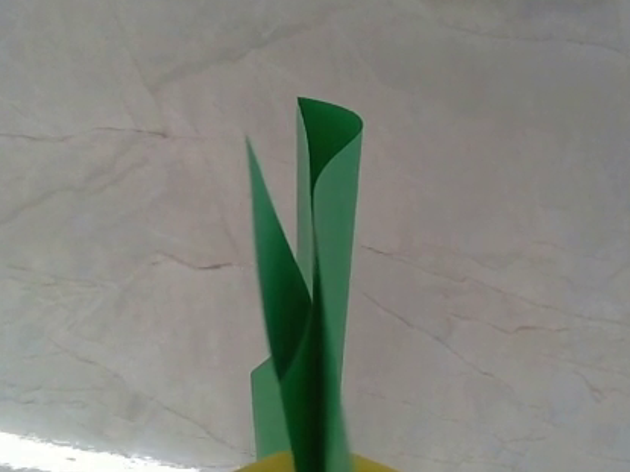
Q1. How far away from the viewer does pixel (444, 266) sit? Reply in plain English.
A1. Roughly 255 millimetres from the viewpoint.

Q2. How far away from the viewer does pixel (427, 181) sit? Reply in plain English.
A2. Roughly 251 millimetres from the viewpoint.

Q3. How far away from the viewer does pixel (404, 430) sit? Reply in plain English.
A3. Roughly 257 millimetres from the viewpoint.

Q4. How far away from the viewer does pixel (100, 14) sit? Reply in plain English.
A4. Roughly 220 millimetres from the viewpoint.

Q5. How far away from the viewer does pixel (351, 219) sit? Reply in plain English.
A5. Roughly 245 millimetres from the viewpoint.

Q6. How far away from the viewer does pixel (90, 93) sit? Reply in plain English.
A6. Roughly 221 millimetres from the viewpoint.

